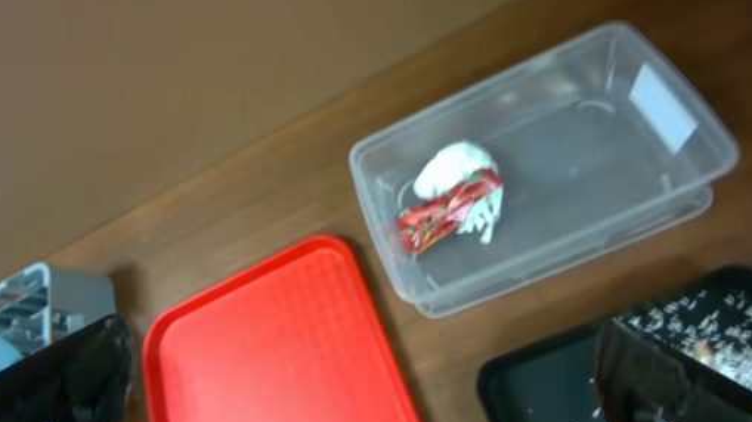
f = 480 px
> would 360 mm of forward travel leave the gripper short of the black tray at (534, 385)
nope
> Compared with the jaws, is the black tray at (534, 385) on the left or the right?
right
